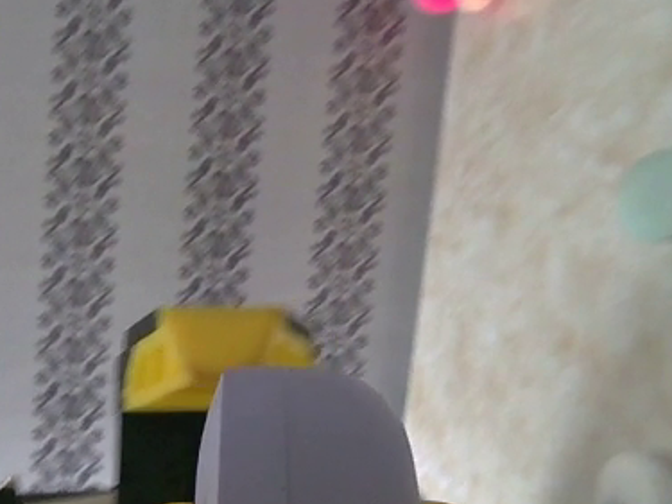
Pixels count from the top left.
Verify: the surface at column 285, row 280 has smaller depth from the camera than the surface at column 301, row 400. -> Nope
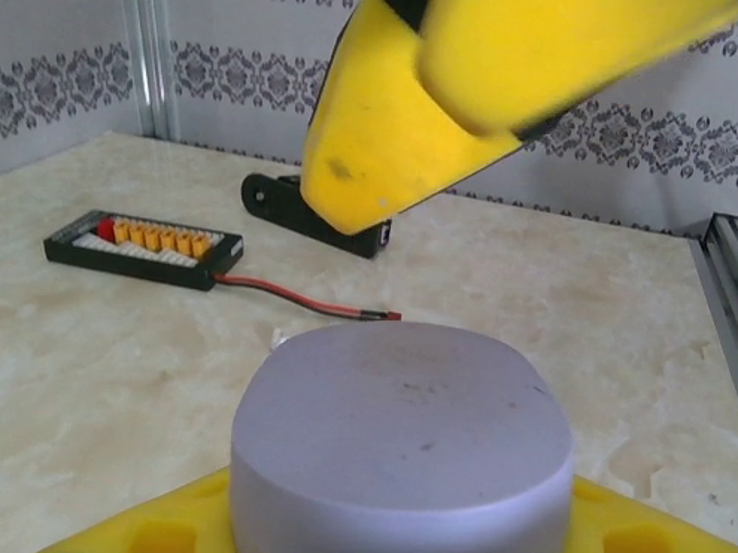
Verify: the surface at column 17, row 483 has smaller depth from the camera than the surface at column 327, row 356. -> Nope
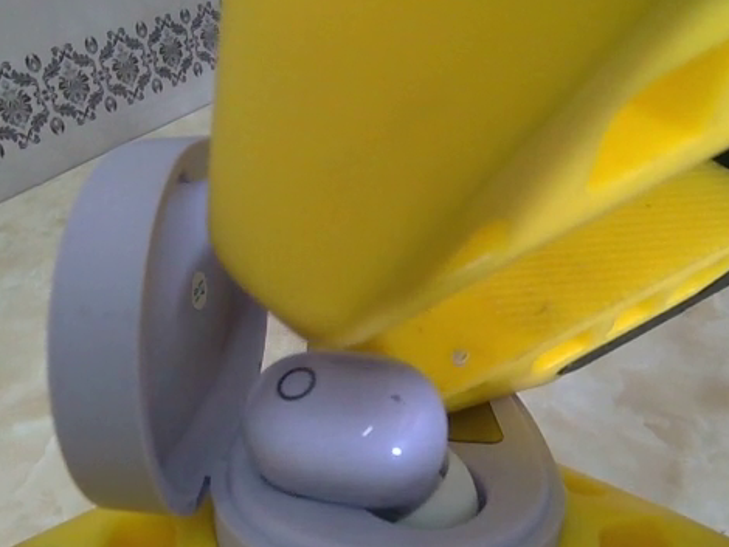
Verify: the surface at column 566, row 254 has smaller depth from the camera than the surface at column 67, row 487. -> Yep
